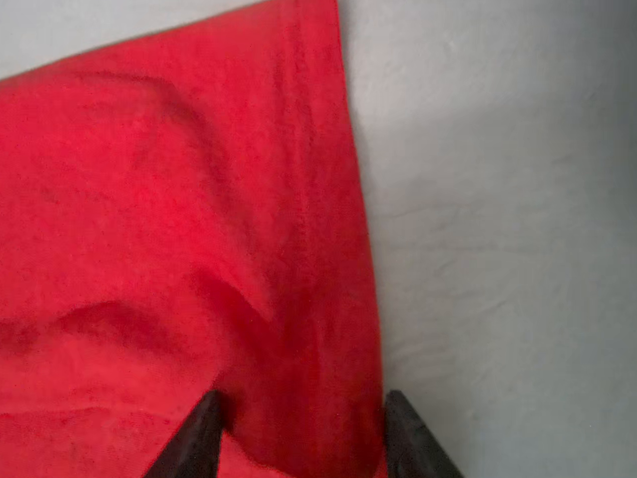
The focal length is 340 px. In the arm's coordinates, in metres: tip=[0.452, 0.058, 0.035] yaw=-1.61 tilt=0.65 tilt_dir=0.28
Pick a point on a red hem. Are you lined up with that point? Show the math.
Red hem: at (307, 431)
Spot straight below the gripper: (306, 409)
Error right in the image ≈ 0.000 m
Error up in the image ≈ -0.006 m
Image right, in the arm's axes = (cos(yaw), sin(yaw)) = (cos(-1.61), sin(-1.61)) = (-0.039, -0.999)
Image up, in the arm's axes = (-sin(yaw), cos(yaw)) = (0.999, -0.039)
Move = error right · image right + error up · image up = 0.000 · (-0.039, -0.999) + (-0.006) · (0.999, -0.039) = (-0.006, 0.000) m
Target = tip + move = (0.452, 0.058) + (-0.006, 0.000) = (0.446, 0.058) m
Distance to move = √((-0.006)² + 0.000²) = 0.006 m
Lined up (within 0.02 m)? 0.006 < 0.02, so yes
